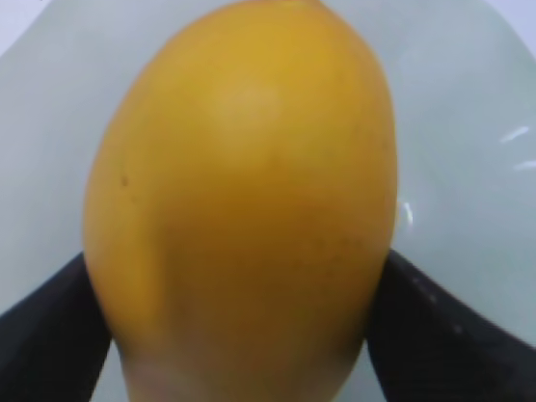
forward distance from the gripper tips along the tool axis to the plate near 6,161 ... 6 cm
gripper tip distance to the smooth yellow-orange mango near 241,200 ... 5 cm
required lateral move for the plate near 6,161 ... left
